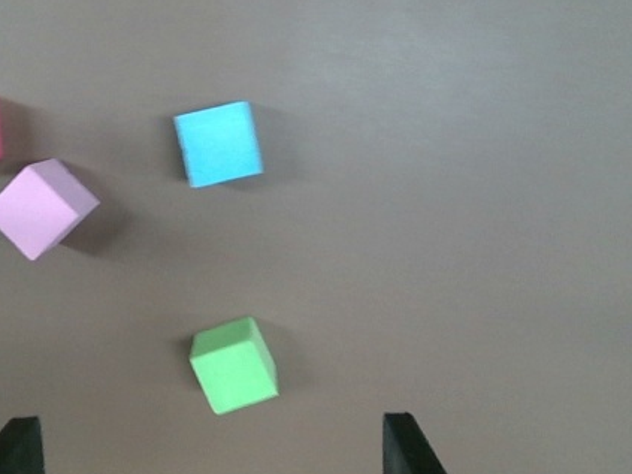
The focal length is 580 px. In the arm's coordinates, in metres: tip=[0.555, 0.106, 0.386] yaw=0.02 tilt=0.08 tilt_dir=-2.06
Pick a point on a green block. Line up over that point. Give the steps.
Green block: pixel (230, 359)
Spot straight below the gripper: (253, 198)
Gap right in the image ~ -0.021 m
Gap up in the image ~ -0.135 m
Image right, in the arm's axes = (cos(yaw), sin(yaw)) = (cos(0.02), sin(0.02)) = (1.000, 0.020)
Image up, in the arm's axes = (-sin(yaw), cos(yaw)) = (-0.020, 1.000)
Move = gap right * image right + gap up * image up = -0.021 * (1.000, 0.020) + (-0.135) * (-0.020, 1.000) = (-0.018, -0.135) m
New position = tip + move = (0.555, 0.106) + (-0.018, -0.135) = (0.537, -0.029) m
Length of the move = sqrt((-0.018)**2 + (-0.135)**2) = 0.136 m
Already lined up (within 0.02 m)? 0.136 >= 0.02, so no
